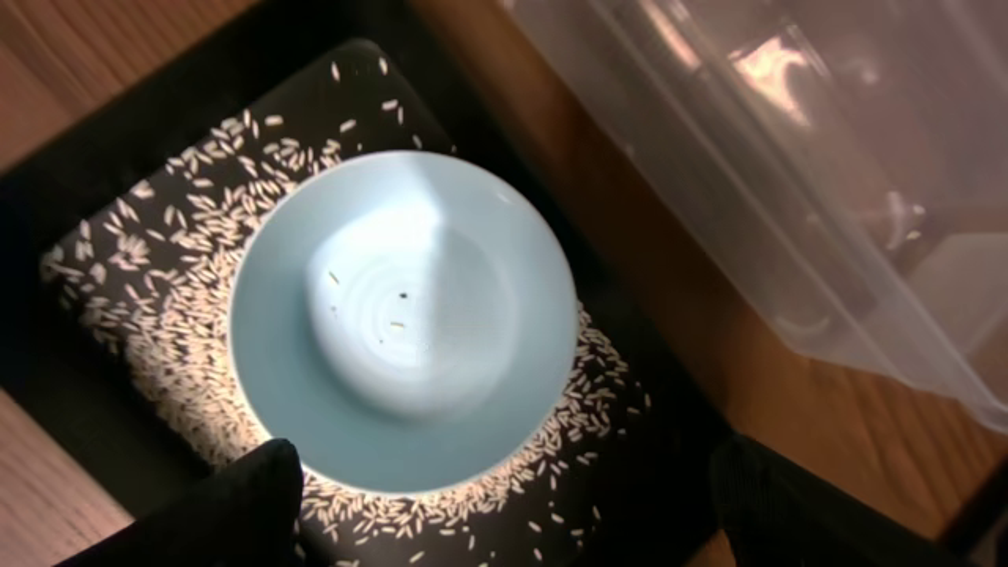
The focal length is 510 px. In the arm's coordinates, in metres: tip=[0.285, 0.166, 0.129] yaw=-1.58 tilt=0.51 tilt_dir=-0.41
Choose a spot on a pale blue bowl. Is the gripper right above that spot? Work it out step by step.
Pale blue bowl: pixel (403, 314)
Where the gripper would land: (440, 362)
Offset right in the picture ≈ -0.016 m
Offset up in the picture ≈ 0.022 m
Picture right, in the arm's axes = (cos(yaw), sin(yaw)) = (cos(-1.58), sin(-1.58)) = (-0.009, -1.000)
Picture up, in the arm's axes = (-sin(yaw), cos(yaw)) = (1.000, -0.009)
Move = offset right * picture right + offset up * picture up = -0.016 * (-0.009, -1.000) + 0.022 * (1.000, -0.009) = (0.022, 0.016) m
Target = tip + move = (0.285, 0.166) + (0.022, 0.016) = (0.307, 0.182) m
Distance to move = sqrt(0.022^2 + 0.016^2) = 0.027 m
Lined up (within 0.02 m)? 0.027 >= 0.02, so no
